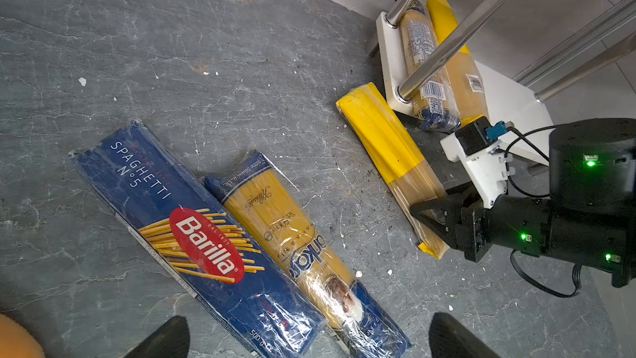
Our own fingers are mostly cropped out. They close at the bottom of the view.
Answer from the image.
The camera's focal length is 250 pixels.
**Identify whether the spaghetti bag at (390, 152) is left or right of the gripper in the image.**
Right

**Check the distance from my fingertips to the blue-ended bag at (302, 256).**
0.174 m

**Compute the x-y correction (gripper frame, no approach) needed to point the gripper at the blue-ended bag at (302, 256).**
0.007 m left, 0.091 m down

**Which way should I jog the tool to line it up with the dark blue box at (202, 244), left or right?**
Left

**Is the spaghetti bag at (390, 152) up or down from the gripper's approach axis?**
Down

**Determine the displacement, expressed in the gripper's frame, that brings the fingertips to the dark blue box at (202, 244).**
0.094 m left, 0.052 m down, 0.117 m forward

